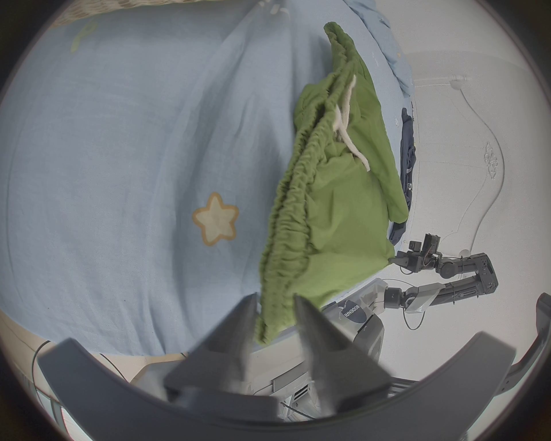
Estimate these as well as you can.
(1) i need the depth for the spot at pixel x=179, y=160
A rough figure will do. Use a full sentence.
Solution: The range from the camera to the spot at pixel x=179, y=160 is 81 millimeters.
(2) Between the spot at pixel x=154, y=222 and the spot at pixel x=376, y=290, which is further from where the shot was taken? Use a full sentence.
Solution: When the spot at pixel x=376, y=290 and the spot at pixel x=154, y=222 are compared by camera distance, the farther is the spot at pixel x=376, y=290.
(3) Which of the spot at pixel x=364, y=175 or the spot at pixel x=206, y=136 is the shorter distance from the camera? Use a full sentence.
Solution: Between the spot at pixel x=364, y=175 and the spot at pixel x=206, y=136, the one more in the foreground is the spot at pixel x=206, y=136.
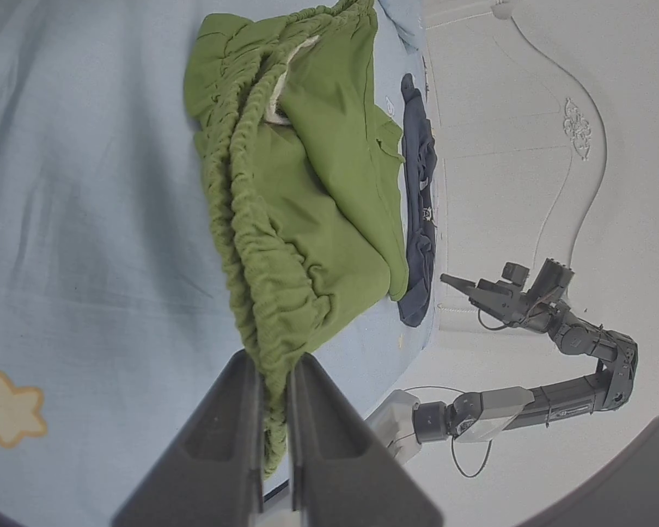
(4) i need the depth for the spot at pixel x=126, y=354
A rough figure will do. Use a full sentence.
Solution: The range from the camera to the spot at pixel x=126, y=354 is 121 millimeters.
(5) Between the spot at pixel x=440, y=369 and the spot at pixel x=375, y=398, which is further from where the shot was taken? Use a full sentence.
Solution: When the spot at pixel x=375, y=398 and the spot at pixel x=440, y=369 are compared by camera distance, the farther is the spot at pixel x=440, y=369.
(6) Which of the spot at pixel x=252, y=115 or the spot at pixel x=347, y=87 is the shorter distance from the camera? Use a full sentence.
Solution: Between the spot at pixel x=252, y=115 and the spot at pixel x=347, y=87, the one more in the foreground is the spot at pixel x=252, y=115.
